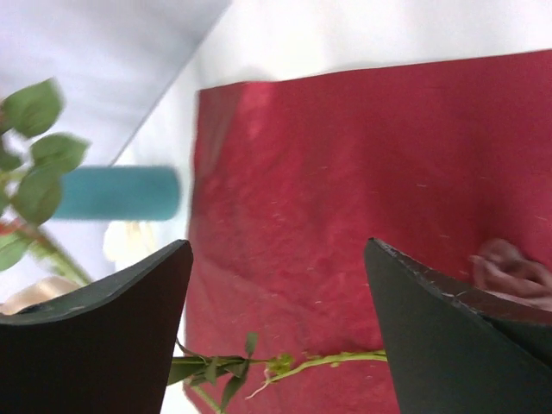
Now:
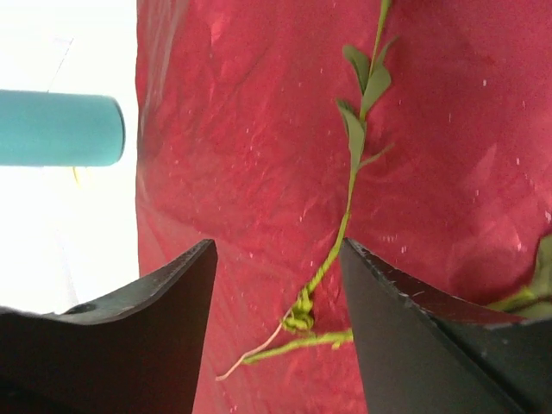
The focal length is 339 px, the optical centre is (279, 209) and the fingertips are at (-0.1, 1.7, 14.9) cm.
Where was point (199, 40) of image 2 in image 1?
[241, 137]
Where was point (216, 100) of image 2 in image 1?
[251, 179]
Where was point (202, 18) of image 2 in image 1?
[243, 123]
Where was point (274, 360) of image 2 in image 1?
[291, 380]
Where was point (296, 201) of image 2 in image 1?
[307, 255]
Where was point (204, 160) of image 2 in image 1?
[241, 222]
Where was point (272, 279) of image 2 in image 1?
[289, 314]
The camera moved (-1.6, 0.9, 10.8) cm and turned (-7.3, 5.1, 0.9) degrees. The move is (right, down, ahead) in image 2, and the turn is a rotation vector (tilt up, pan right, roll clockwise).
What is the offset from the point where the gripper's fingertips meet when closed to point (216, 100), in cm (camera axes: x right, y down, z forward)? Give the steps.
Match in image 1: (251, 179)
Lens distortion: small
Corrected for the turn = (251, 179) rotated by (7.3, -5.1, -0.9) degrees = (219, 135)
Parallax in y = 135 − 100 = 35 px
Pixels from centre = 135 − 209 = -74 px
Depth = (focal length × move down − pixels from centre × move ahead) / parallax = (339 × 0.9 − (-74) × 10.8) / 35 = (305.1 − (-799.2)) / 35 = 1104.3 / 35 = 31.6 cm
Right of the camera ≈ -6.0 cm
Down from the camera ≈ -10.2 cm
From the fingertips = (right, down, depth) − fingertips = (-6.0, -10.2, 31.6) − (-0.1, 1.7, 14.9) = (-5.9, -11.9, 16.7) cm
Between the fingers? no
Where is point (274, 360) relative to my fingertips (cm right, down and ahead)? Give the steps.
Match in image 1: (291, 380)
Lens distortion: small
Corrected for the turn = (291, 380) rotated by (7.3, -5.1, -0.9) degrees = (263, 329)
Parallax in y = 329 − 360 = -31 px
Pixels from centre = 329 − 209 = 120 px
Depth = (focal length × move down − pixels from centre × move ahead) / parallax = (339 × 0.9 − 120 × 10.8) / (-31) = (305.1 − 1296) / (-31) = -990.9 / (-31) = 32.0 cm
Right of the camera ≈ -0.5 cm
Down from the camera ≈ 14.5 cm
From the fingertips = (right, down, depth) − fingertips = (-0.5, 14.5, 32.0) − (-0.1, 1.7, 14.9) = (-0.4, 12.8, 17.1) cm
Between the fingers? no
